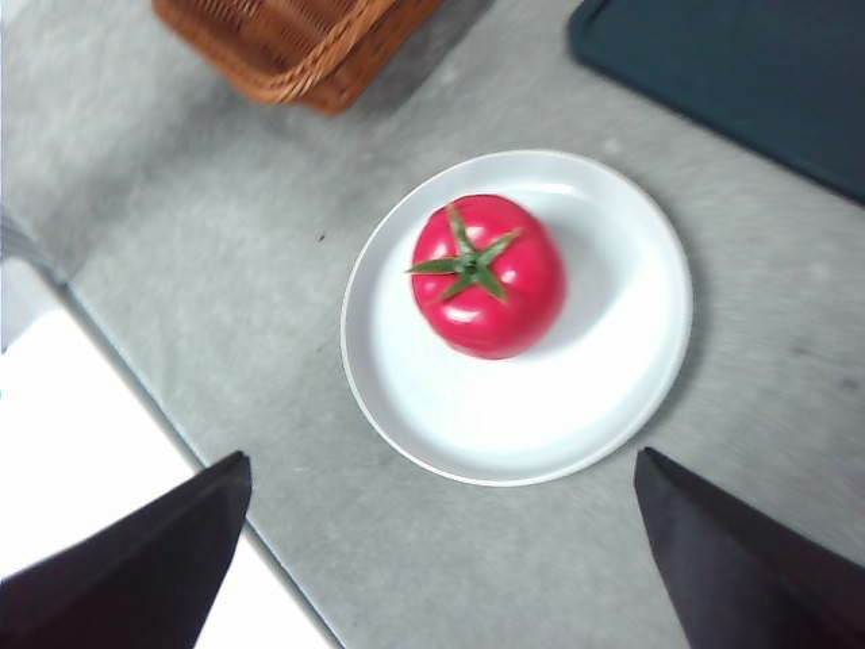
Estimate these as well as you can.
Measuring sideways from the basket near (272, 33), which edge of the frame, right or left, could a ruler reach only in the longest distance?
right
Which would hide a smaller part of the camera image when carried close to the lens, the tomato near (488, 271) or the plate near (530, 418)?
the tomato
